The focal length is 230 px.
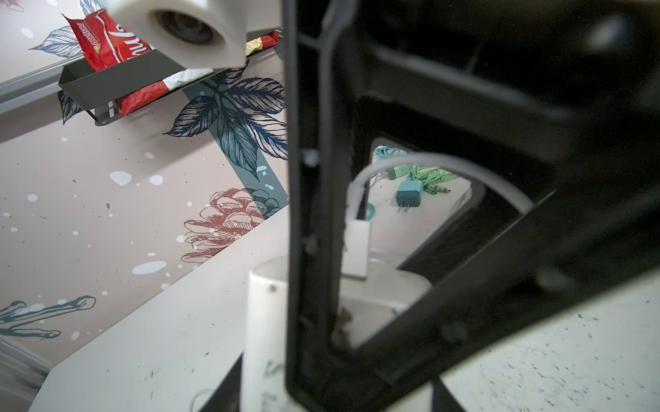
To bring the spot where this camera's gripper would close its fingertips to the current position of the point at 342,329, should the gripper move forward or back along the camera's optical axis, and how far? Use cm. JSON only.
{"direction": "back", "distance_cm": 4.3}

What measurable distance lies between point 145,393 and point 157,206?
345 millimetres

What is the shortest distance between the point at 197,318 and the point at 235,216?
0.260 meters

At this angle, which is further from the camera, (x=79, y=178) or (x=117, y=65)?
(x=79, y=178)

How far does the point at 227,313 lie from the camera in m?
0.400

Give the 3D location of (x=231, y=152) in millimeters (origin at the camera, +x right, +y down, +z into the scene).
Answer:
(-246, -115, 587)

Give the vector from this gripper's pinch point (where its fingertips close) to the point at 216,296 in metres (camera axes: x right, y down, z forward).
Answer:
(-0.217, 0.123, 0.356)

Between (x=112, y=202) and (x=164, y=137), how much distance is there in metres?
0.169

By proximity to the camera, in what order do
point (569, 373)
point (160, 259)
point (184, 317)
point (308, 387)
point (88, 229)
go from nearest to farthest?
point (308, 387) → point (569, 373) → point (184, 317) → point (88, 229) → point (160, 259)

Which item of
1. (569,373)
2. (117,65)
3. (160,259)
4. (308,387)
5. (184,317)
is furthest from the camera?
(160,259)

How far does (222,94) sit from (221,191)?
21.8cm

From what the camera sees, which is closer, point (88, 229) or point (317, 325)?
point (317, 325)

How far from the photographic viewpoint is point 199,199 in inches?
22.69

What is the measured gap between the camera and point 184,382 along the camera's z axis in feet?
1.077

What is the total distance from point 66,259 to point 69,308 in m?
0.107

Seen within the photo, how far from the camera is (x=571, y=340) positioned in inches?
8.23

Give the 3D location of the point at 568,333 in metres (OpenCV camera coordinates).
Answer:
(0.221, 0.115, 0.213)

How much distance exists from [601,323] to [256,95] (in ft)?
2.196

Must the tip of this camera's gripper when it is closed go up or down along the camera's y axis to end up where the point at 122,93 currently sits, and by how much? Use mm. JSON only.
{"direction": "up", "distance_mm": 201}

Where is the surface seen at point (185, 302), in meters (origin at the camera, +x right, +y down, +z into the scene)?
(-0.291, 0.194, 0.472)

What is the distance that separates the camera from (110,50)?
0.360 metres

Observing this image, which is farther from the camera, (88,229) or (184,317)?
(88,229)

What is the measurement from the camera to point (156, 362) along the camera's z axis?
0.378 meters

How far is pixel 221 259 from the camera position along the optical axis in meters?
0.549

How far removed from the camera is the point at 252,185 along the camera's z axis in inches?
24.76

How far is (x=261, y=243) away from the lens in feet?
1.755

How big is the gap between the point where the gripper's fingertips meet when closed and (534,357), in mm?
234
